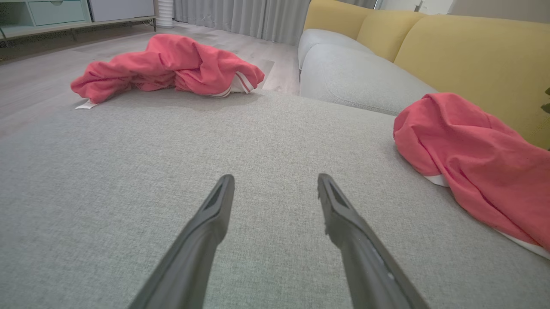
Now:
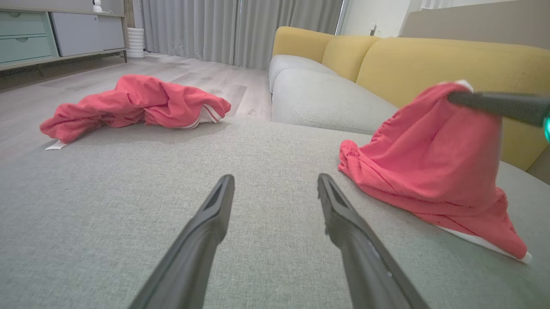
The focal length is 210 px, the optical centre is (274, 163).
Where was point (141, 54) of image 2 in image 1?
[170, 23]
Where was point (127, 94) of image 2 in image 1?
[158, 54]
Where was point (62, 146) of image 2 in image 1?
[92, 106]
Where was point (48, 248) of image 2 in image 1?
[74, 209]
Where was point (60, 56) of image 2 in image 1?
[92, 22]
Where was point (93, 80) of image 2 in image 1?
[123, 47]
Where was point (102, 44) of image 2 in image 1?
[132, 11]
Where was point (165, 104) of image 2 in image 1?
[197, 68]
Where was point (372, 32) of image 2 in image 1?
[417, 8]
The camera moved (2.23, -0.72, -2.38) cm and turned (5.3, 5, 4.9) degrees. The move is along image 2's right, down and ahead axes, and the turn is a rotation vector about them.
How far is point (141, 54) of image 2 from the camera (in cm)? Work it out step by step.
Match in image 1: (170, 23)
Lens distortion: small
With the camera's turn undone = (170, 23) rotated by (-5.3, -5, -4.9) degrees = (142, 53)
Parallax in x = 142 − 141 = 1 px, too small to triangulate
Depth by eye ≈ 277.5 cm
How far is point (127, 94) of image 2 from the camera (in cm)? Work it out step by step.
Match in image 1: (158, 54)
Lens distortion: small
With the camera's turn undone = (158, 54) rotated by (-5.3, -5, -4.9) degrees = (130, 83)
Parallax in y = 83 − 94 = -11 px
Pixels from centre = 83 − 163 = -80 px
Depth = (focal length × move down − pixels from centre × move ahead) ÷ parallax = (210 × (-0.72) − (-80) × (-2.38)) ÷ (-11) = (-151.2 − 190.4) ÷ (-11) = -341.6 ÷ (-11) = 31.1 cm
